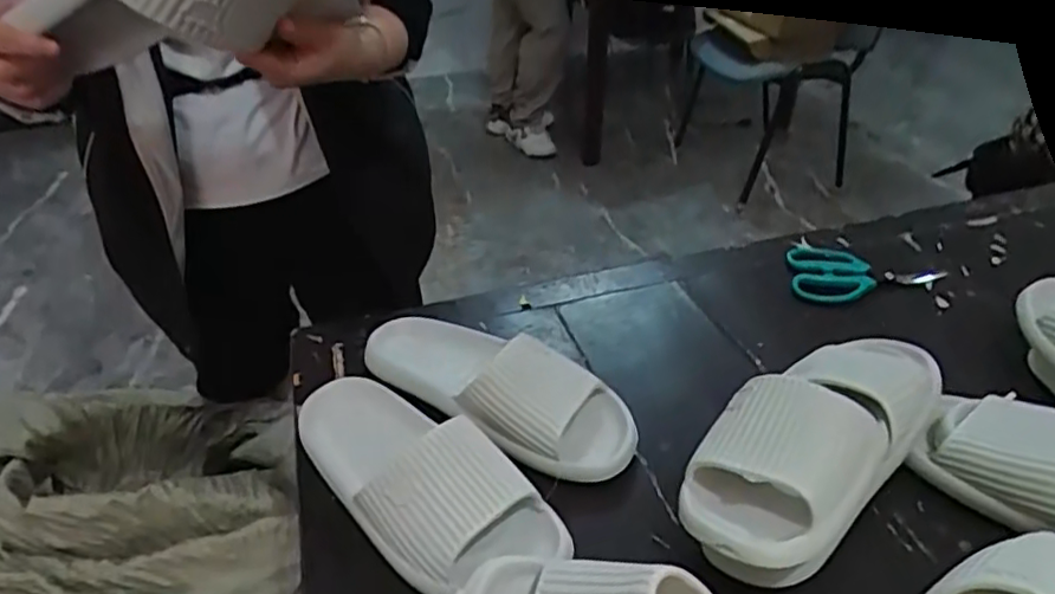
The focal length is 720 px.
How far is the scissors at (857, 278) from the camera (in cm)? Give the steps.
Opposite edges: (790, 247), (942, 279)
Actual size across the line of sight ≈ 16.8 cm
Size in the image = √((942 - 790)² + (279 - 247)²) = 155 px
Distance = focal length · actual size / size in the image = 720 · 16.8 / 155 = 78.0 cm
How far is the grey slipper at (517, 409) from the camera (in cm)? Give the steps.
Opposite edges: (383, 324), (627, 466)
Actual size across the line of sight ≈ 23.9 cm
Size in the image = √((627 - 383)² + (466 - 324)²) = 282 px
Distance = focal length · actual size / size in the image = 720 · 23.9 / 282 = 61.0 cm
